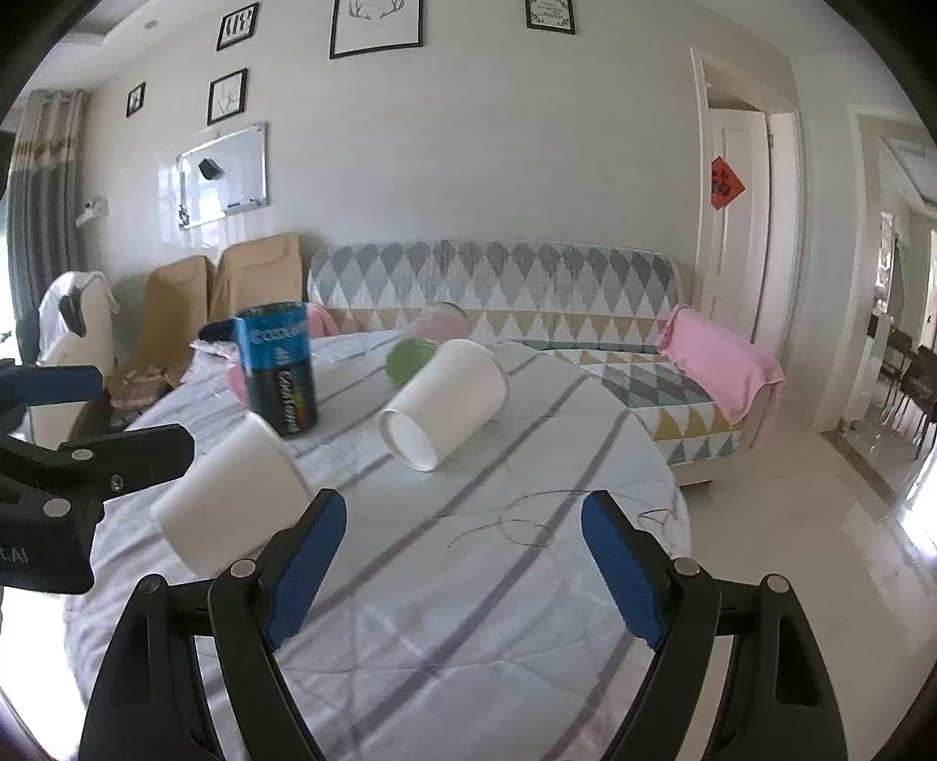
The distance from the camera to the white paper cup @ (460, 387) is 24.4 cm.
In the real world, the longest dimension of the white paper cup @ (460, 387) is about 10.3 cm.
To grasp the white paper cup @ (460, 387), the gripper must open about 5.7 cm.
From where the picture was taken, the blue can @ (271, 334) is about 24.0 cm away.
